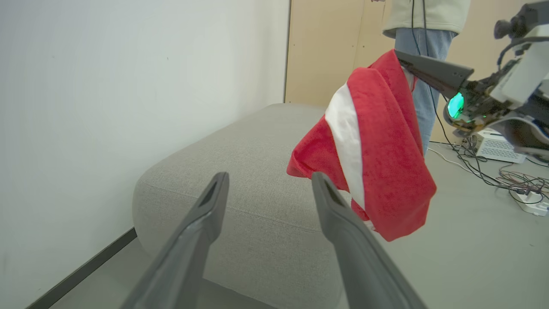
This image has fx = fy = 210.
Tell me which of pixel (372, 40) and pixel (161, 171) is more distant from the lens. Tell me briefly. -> Between pixel (372, 40) and pixel (161, 171), the object deeper in the scene is pixel (372, 40).
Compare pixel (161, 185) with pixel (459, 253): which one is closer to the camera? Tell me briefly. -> Of pixel (161, 185) and pixel (459, 253), the lower depth value goes to pixel (161, 185).
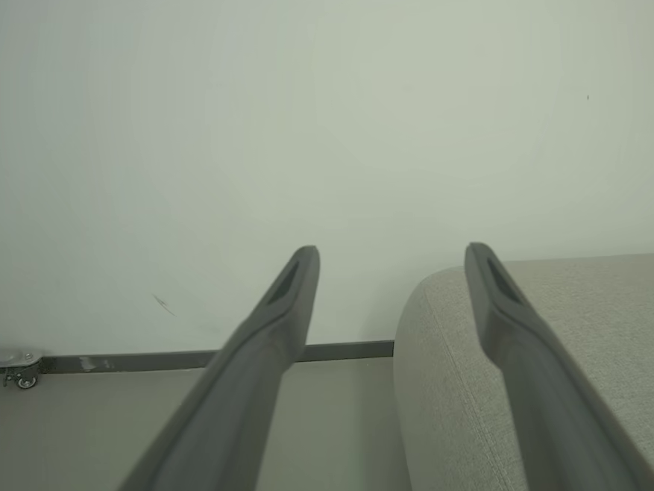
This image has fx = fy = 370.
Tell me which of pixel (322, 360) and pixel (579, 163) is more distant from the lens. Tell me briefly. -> Between pixel (322, 360) and pixel (579, 163), the object deeper in the scene is pixel (322, 360).
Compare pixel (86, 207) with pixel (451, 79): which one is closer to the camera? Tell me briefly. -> Of pixel (86, 207) and pixel (451, 79), the lower depth value goes to pixel (451, 79).
